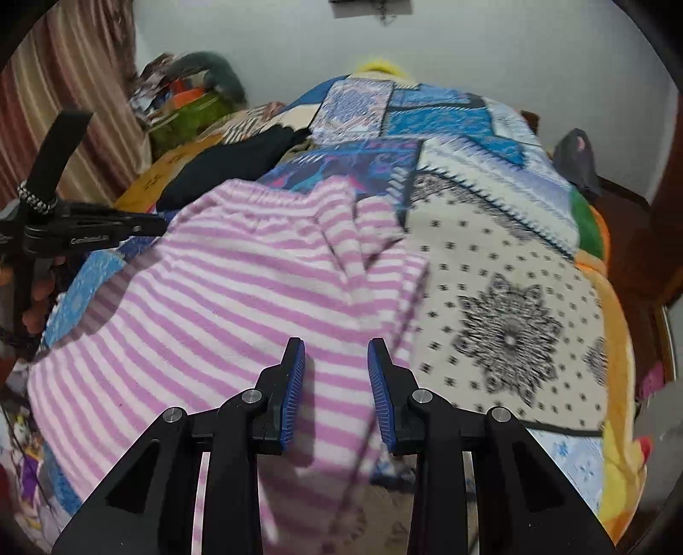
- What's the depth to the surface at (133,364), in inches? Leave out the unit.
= 5
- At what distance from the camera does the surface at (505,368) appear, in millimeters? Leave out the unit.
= 153
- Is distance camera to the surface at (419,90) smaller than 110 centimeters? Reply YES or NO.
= YES
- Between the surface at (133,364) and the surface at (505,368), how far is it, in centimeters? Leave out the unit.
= 25
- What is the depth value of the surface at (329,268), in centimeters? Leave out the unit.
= 16
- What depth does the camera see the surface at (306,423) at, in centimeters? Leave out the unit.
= 10
